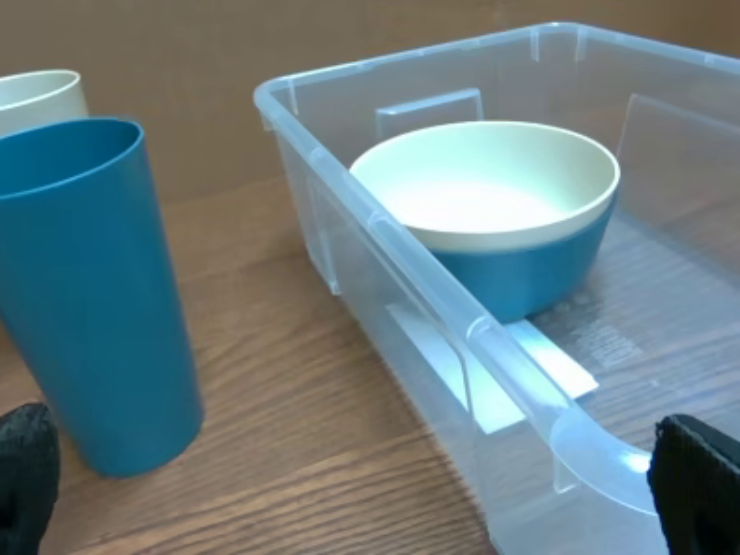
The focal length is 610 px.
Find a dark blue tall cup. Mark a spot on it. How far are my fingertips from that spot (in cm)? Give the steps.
Where the fingertips would meet: pixel (353, 435), depth ~ 9.5 cm
Dark blue tall cup: pixel (43, 199), depth ~ 22.9 cm
Forward = object depth - fingertip depth = 22.9 - 9.5 = 13.4 cm
Right of the fingertips ~ -11.9 cm
Down from the fingertips ~ -4.2 cm
Straight-line distance = sqrt(forward**2 + right**2 + down**2) = sqrt(13.4**2 + (-11.9)**2 + (-4.2)**2) = 18.4 cm
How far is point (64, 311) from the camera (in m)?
0.255
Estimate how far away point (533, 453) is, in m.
0.190
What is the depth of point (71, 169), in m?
0.302
